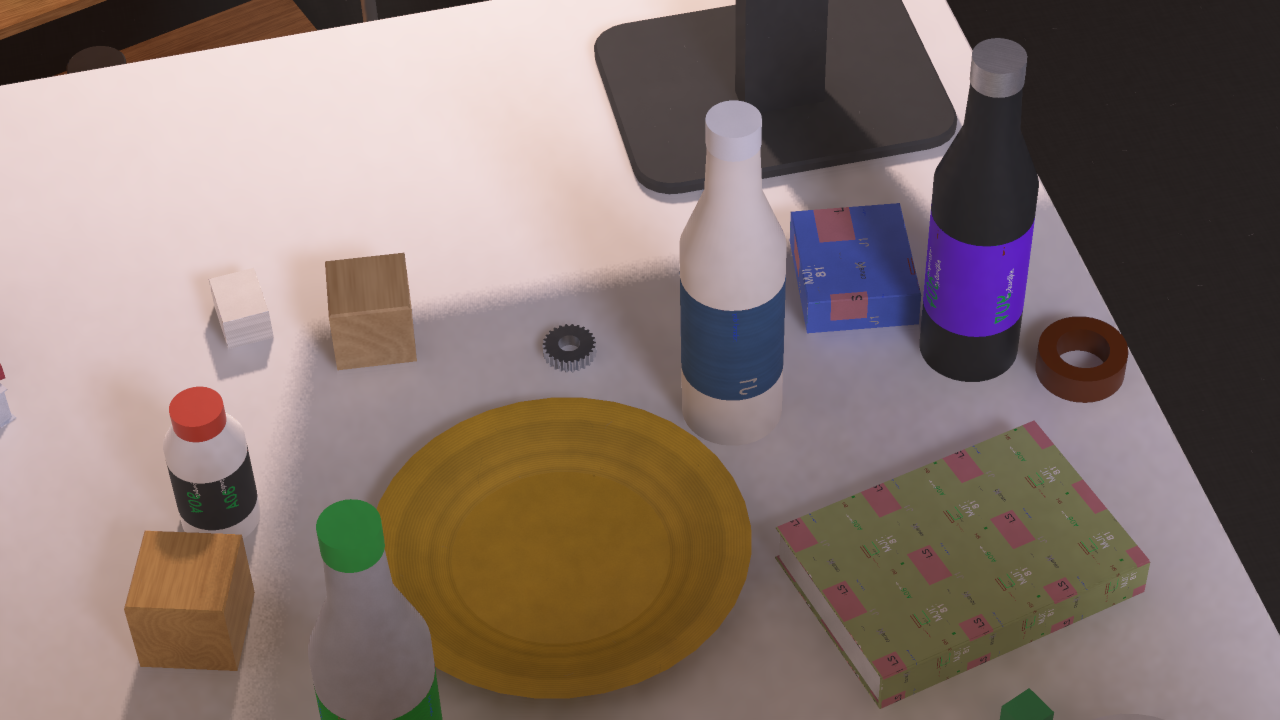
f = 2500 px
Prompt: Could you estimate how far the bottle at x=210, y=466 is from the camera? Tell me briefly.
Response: It's about 139 cm away.

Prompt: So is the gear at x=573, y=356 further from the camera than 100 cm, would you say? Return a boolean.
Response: True

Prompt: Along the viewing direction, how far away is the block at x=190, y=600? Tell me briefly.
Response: 134 cm, roughly.

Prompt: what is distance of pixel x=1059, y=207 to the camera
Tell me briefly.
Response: 279 cm.

